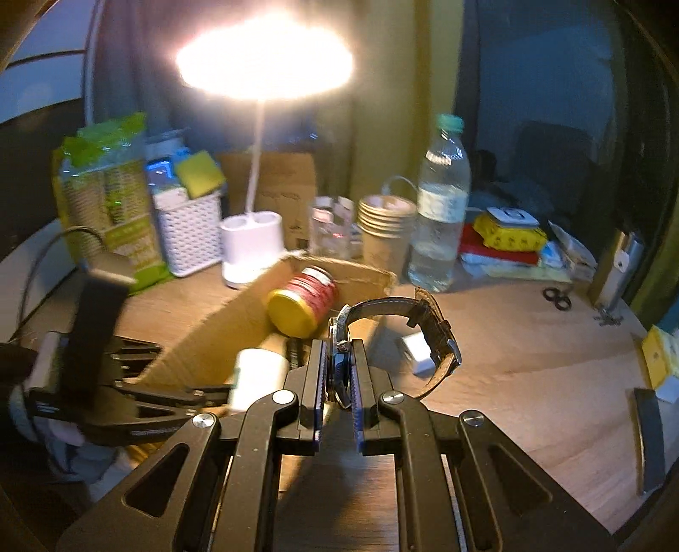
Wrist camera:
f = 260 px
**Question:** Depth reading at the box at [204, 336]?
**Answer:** 7.9 in

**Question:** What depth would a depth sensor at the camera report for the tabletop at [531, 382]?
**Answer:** 8.3 in

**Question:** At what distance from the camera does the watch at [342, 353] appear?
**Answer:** 4.4 in

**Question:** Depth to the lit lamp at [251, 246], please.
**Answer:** 14.5 in

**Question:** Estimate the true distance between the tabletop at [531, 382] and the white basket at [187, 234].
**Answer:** 19.2 in

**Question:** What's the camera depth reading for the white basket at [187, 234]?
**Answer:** 13.3 in

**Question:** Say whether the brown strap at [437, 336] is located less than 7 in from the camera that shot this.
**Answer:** yes

